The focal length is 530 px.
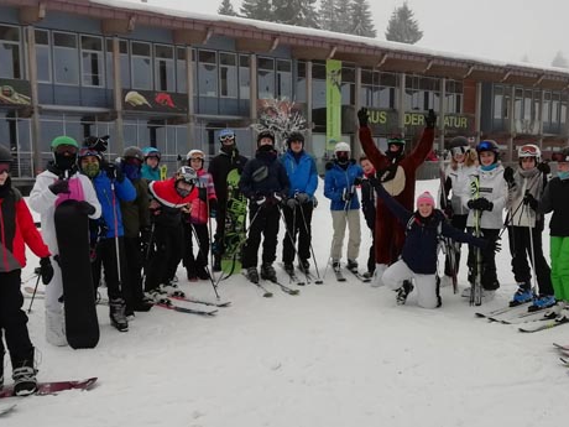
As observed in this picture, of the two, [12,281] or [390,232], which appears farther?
[390,232]

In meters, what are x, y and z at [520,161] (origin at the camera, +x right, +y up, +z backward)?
(2.66, 0.59, -5.80)

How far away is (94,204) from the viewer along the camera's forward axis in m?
5.10

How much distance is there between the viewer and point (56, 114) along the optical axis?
23.0 m

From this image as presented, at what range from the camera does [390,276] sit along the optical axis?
612 cm

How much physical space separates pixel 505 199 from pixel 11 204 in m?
4.86

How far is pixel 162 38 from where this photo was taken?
79.1ft

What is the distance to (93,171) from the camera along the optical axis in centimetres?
527

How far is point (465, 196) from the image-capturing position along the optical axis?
6.36 m

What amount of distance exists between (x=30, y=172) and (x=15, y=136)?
1495mm

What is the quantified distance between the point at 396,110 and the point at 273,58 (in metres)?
7.45

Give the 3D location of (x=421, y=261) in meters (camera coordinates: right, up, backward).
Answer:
(1.57, -0.55, -6.01)

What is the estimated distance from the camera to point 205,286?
7125 mm

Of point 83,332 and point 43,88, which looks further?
point 43,88

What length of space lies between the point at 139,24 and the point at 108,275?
1911cm

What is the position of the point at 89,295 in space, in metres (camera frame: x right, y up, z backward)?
(-1.72, -0.73, -4.93)

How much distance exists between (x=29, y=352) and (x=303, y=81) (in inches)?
985

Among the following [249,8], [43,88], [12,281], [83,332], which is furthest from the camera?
[249,8]

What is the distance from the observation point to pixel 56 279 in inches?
197

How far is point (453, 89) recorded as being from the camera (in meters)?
32.7

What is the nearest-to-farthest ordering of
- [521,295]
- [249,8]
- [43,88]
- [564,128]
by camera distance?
[521,295]
[43,88]
[564,128]
[249,8]

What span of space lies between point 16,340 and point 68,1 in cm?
1844

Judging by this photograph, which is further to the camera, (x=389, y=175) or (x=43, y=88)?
(x=43, y=88)
